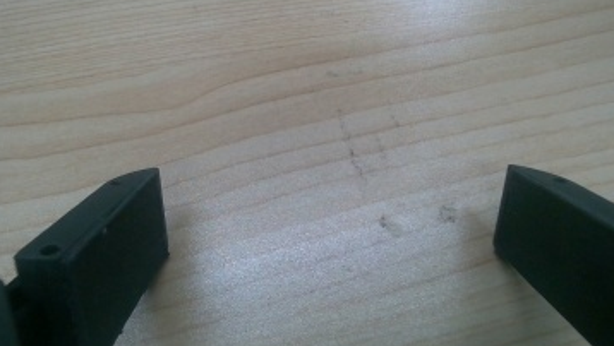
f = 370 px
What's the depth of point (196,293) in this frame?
9.7 cm or so.
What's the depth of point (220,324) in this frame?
9.4 cm or so.
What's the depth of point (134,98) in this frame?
12.2 cm or so.
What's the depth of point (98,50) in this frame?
13.0 cm or so.
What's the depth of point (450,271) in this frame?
10.2 cm or so.
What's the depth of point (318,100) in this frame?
12.4 cm or so.
